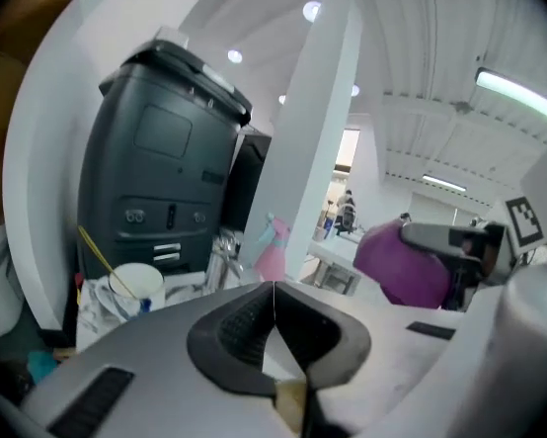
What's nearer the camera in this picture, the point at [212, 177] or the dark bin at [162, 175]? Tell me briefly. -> Closer: the dark bin at [162, 175]
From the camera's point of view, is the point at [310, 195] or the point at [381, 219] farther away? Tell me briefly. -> Farther: the point at [381, 219]
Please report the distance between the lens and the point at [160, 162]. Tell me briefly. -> 36.0 cm, roughly.
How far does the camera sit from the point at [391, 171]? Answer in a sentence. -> That's 394.6 cm.
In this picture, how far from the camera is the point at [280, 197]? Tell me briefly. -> 56.9 cm.
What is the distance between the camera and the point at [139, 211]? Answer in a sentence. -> I'd estimate 35.5 cm.
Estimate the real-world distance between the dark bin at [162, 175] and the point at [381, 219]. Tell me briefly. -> About 565.0 cm.
